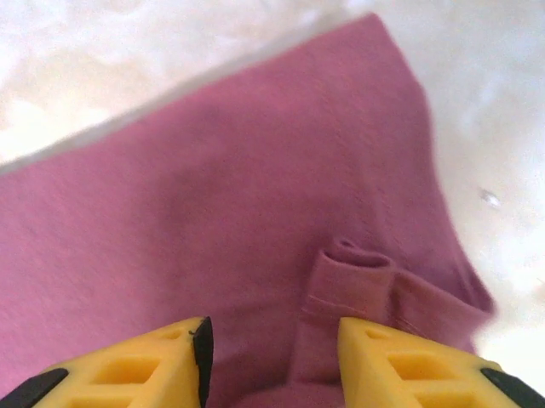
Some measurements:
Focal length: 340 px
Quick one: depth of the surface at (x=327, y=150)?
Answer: The camera is 9.6 cm from the surface at (x=327, y=150).
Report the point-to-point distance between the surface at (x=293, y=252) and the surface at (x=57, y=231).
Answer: Close to 7.5 cm.
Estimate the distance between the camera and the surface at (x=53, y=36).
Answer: Its depth is about 9.9 cm.
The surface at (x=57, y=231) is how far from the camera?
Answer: Approximately 10.6 cm.
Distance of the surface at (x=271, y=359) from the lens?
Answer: About 10.3 cm from the camera.
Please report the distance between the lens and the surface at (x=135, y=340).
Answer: Around 7.6 cm.
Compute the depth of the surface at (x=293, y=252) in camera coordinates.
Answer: The depth is 9.8 cm.
